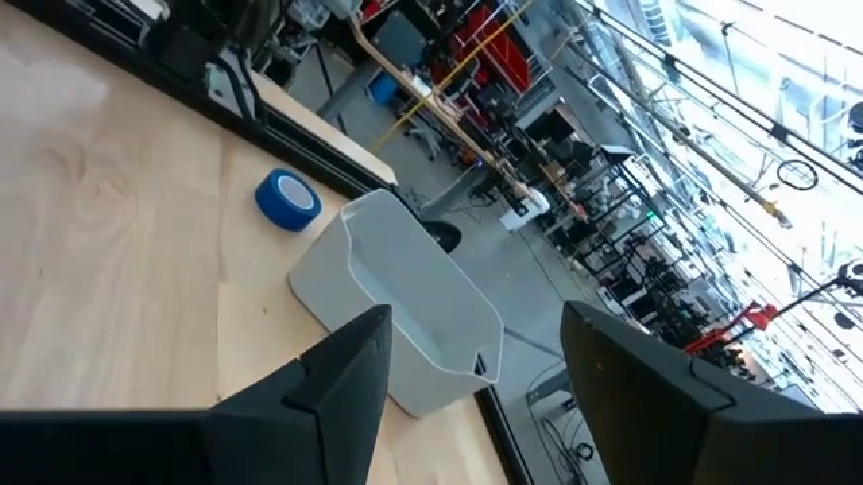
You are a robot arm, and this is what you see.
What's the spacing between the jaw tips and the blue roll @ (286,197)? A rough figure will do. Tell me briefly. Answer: Around 340mm to the blue roll @ (286,197).
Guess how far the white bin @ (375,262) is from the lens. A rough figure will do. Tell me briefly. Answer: The camera is 479mm from the white bin @ (375,262).
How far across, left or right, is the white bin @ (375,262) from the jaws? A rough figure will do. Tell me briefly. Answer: I'd say 76mm left.
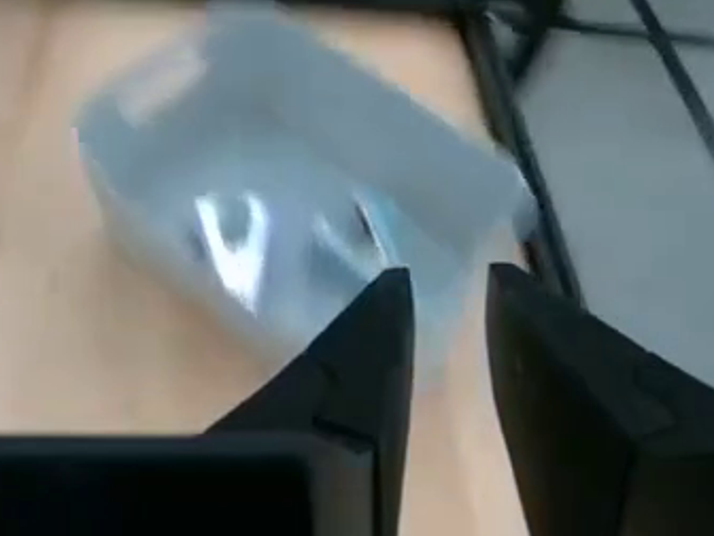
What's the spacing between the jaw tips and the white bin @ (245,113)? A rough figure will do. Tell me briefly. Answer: Around 337mm to the white bin.
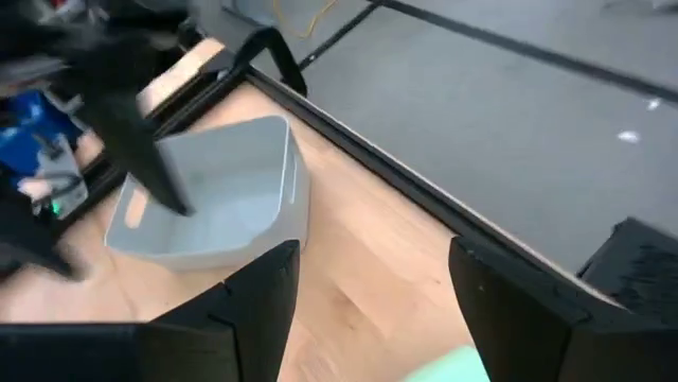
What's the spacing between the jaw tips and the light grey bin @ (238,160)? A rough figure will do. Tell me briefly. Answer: Around 341mm to the light grey bin.
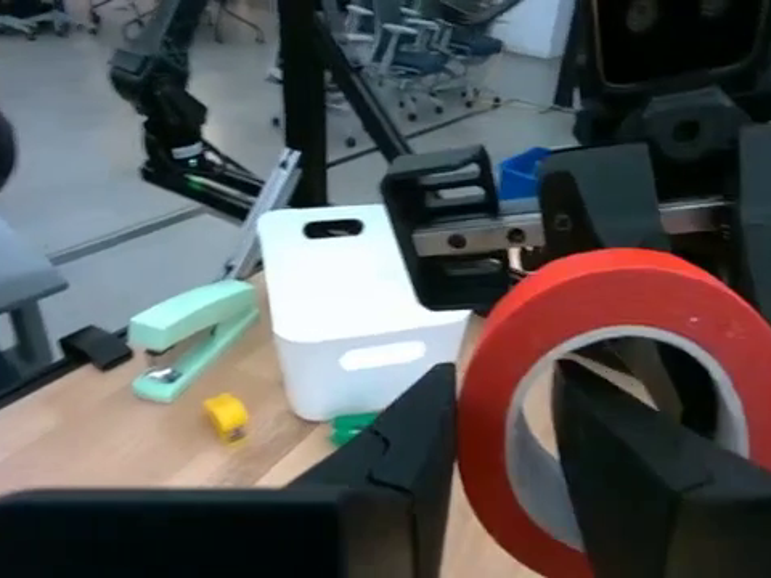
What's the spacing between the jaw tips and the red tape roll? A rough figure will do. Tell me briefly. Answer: Around 32mm to the red tape roll.
